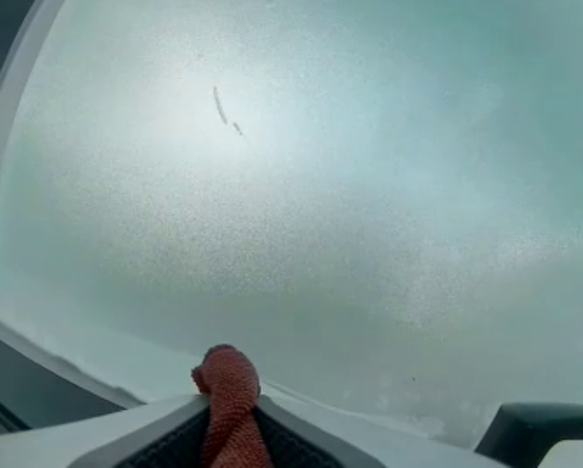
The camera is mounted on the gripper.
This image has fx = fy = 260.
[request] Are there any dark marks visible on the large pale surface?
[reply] Yes, there are.
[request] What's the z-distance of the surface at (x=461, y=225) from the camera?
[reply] 114 mm
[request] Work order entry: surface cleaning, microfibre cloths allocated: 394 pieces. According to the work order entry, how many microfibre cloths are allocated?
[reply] 394 pieces
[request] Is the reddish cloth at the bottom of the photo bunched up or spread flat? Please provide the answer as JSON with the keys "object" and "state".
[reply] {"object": "reddish cloth", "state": "bunched up"}
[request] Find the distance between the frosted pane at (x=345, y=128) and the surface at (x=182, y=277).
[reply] 102 mm
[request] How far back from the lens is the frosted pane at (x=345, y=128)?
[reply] 120 mm
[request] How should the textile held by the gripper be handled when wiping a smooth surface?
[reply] Keep it firmly gripped and wipe with light, even pressure so that the hard gripper parts do not scratch the surface.
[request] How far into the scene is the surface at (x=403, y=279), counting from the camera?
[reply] 112 mm
